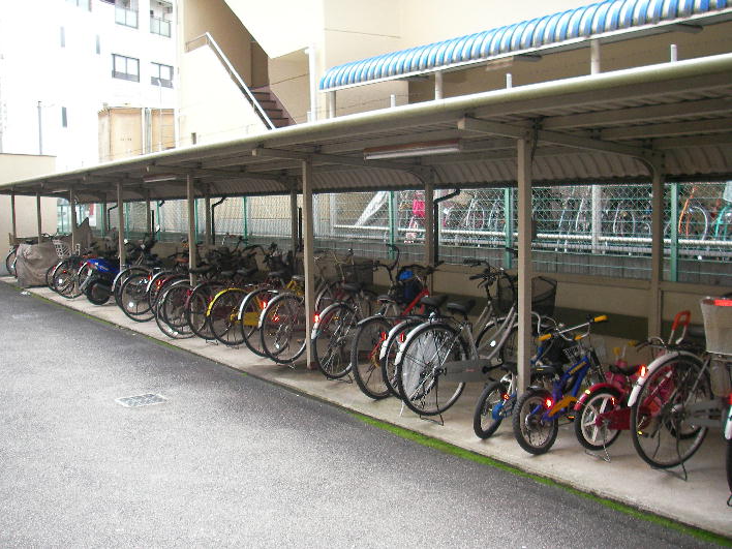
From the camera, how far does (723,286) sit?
5.92 m

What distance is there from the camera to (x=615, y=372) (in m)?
4.73

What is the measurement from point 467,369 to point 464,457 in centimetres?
84

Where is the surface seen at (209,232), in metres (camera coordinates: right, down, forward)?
(-2.86, -0.77, 13.31)

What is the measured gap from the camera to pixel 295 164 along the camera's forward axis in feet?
28.7

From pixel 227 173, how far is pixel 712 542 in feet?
23.8

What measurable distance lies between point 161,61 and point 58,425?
102 feet

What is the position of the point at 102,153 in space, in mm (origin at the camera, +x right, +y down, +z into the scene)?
(-7943, -3651, 22041)

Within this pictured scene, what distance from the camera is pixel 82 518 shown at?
3.84m

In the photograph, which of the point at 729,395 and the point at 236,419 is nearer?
the point at 729,395

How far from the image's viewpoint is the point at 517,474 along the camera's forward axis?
4438 mm

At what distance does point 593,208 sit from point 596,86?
4628 millimetres

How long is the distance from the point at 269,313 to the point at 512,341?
8.48ft

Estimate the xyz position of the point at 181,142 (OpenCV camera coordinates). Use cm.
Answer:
(-497, -356, 1967)

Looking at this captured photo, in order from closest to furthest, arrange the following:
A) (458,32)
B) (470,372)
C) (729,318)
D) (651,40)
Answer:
(729,318) → (470,372) → (651,40) → (458,32)

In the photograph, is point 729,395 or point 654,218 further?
point 654,218

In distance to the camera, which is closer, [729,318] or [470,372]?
[729,318]

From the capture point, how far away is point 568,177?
6947 mm

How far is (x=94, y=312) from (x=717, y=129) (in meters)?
9.39

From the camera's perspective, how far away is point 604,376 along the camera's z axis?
4.88 meters

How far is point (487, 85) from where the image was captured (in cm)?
1228

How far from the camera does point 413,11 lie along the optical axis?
14.1 metres

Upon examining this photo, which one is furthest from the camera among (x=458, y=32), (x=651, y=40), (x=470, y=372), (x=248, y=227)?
(x=248, y=227)
